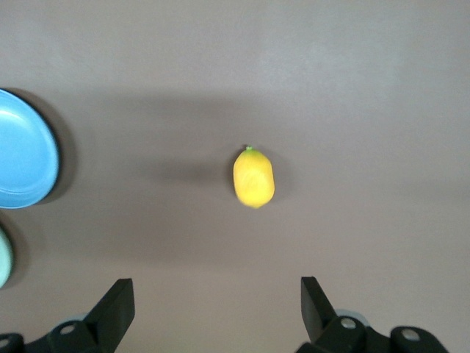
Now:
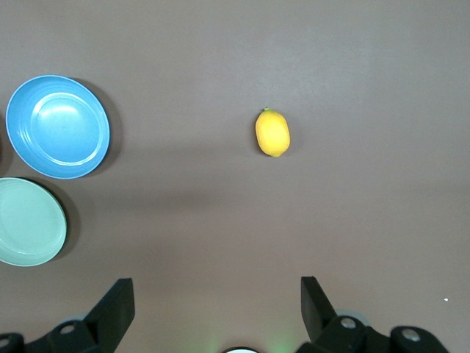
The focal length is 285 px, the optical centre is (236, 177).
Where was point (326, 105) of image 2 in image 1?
[327, 146]
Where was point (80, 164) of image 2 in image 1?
[25, 191]
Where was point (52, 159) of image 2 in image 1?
out of view
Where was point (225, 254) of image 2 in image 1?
[194, 302]
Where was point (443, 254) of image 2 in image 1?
[450, 327]
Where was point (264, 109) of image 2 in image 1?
[245, 146]
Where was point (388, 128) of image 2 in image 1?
[402, 180]
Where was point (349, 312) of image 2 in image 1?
on the gripper
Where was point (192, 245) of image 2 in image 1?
[157, 289]
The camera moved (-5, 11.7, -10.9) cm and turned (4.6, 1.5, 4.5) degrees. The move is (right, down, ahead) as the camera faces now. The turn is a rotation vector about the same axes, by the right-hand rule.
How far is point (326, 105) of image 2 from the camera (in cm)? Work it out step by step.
Match in image 1: (327, 146)
Lens distortion: small
Without the rotation = (327, 146) rotated by (-4.6, -1.5, -4.5) degrees = (317, 162)
Disparity in y = 162 - 105 = 57 px
Pixels from centre = 162 - 177 = -15 px
Depth = (focal length · move down - pixels from centre · move ahead) / disparity = (285 · 11.7 - (-15) · (-10.9)) / 57 = (3334.5 - 163.5) / 57 = 3171 / 57 = 55.6 cm
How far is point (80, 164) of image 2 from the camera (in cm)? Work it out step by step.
Match in image 1: (25, 191)
Lens distortion: small
Without the rotation = (25, 191) rotated by (-4.6, -1.5, -4.5) degrees = (14, 232)
Disparity in y = 232 - 164 = 68 px
Pixels from centre = 232 - 177 = 55 px
Depth = (focal length · move down - pixels from centre · move ahead) / disparity = (285 · 11.7 - 55 · (-10.9)) / 68 = (3334.5 - (-599.5)) / 68 = 3934 / 68 = 57.9 cm
